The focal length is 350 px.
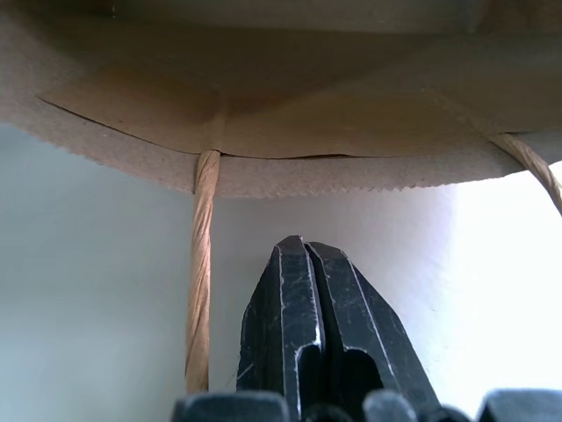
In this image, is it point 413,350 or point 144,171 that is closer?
point 413,350

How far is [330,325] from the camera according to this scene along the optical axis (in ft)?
0.204

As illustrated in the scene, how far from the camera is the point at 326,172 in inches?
3.80

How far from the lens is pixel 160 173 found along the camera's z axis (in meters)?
0.091

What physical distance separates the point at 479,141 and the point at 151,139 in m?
0.095

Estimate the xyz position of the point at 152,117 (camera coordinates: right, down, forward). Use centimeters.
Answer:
(-3.9, -2.9, 10.8)

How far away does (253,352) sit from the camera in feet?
0.199

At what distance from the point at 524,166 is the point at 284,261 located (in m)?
0.069

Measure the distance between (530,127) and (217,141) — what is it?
3.56 inches

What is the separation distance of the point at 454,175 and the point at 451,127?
0.075 ft

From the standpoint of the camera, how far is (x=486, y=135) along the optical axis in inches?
3.93

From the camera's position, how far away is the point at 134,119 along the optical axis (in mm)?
105

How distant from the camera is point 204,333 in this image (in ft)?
0.228

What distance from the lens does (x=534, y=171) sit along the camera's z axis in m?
0.085

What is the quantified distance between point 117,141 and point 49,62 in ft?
0.146

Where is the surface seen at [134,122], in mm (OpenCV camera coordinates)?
(-43, -26, 104)

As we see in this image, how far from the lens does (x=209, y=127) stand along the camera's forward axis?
0.109 meters

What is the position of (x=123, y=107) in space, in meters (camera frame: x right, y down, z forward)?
(-0.048, -0.032, 0.108)

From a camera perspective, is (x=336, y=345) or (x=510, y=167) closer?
(x=336, y=345)

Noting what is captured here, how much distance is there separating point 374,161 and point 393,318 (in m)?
0.049
